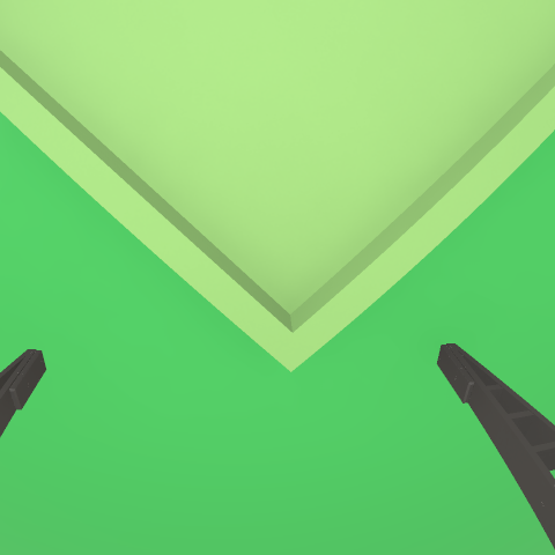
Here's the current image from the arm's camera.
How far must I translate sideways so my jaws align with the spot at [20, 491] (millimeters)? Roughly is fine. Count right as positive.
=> -89
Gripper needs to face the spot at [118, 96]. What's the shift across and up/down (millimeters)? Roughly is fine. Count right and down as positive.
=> -27, -64
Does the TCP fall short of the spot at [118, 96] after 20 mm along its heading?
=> no
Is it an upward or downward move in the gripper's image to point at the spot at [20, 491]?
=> down
